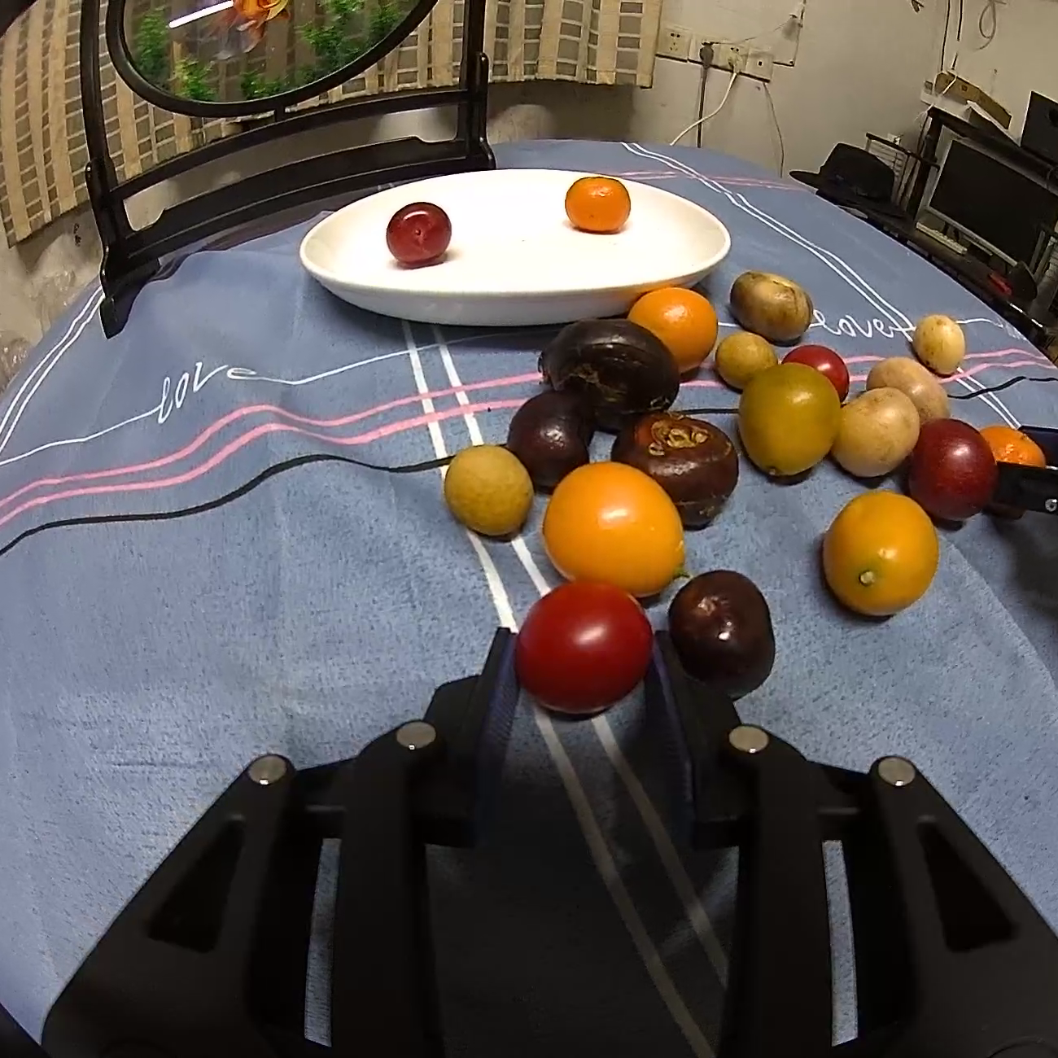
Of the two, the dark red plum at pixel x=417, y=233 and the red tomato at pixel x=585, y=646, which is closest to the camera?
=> Going with the red tomato.
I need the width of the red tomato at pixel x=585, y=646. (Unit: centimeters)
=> Maybe 3.0 cm.
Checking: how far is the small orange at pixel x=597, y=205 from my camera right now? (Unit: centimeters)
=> It's 28.6 cm away.
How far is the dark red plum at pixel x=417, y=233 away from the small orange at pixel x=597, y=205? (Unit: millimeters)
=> ~123 mm
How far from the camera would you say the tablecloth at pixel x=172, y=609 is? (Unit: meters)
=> 0.116 m, roughly.
